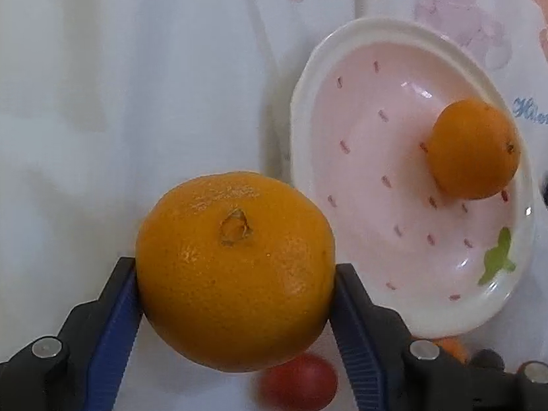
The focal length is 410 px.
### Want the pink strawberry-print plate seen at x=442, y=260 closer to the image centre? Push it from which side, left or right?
right

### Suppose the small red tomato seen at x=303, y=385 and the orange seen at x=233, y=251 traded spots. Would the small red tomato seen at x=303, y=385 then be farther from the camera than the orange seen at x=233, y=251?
no

